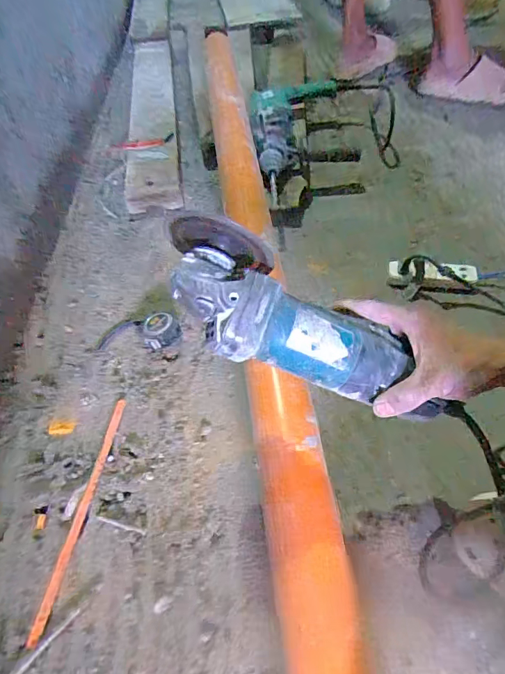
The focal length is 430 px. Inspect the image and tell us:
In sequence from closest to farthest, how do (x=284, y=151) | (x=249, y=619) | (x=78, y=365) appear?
1. (x=249, y=619)
2. (x=78, y=365)
3. (x=284, y=151)

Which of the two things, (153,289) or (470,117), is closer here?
(153,289)

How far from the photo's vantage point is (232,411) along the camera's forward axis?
0.63 m

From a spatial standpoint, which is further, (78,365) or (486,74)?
(486,74)

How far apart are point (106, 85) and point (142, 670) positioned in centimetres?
135.5

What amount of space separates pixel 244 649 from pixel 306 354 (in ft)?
1.13

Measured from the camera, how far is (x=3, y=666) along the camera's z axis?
0.46 metres

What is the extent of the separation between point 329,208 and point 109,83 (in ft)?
2.65

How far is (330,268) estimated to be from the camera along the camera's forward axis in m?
0.85

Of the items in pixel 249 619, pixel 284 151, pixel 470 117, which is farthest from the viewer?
pixel 470 117

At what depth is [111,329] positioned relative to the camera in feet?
2.46

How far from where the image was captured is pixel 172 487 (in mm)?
570

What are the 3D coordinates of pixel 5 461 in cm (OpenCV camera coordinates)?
(-35.5, 17.9, 61.2)

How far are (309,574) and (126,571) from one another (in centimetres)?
22.9

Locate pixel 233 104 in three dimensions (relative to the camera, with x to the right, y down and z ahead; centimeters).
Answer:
(-4.2, -50.9, 93.3)

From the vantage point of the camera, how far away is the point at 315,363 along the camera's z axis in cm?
35.7

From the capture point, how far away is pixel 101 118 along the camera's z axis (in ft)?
3.86

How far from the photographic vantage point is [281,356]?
1.148 feet

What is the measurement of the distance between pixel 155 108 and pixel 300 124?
1.356 ft

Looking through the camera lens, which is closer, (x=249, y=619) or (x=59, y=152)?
(x=249, y=619)

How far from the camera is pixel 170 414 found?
2.096ft

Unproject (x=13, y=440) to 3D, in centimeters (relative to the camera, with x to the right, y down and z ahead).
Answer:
(-35.3, 15.3, 63.1)

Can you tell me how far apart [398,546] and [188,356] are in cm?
39.9
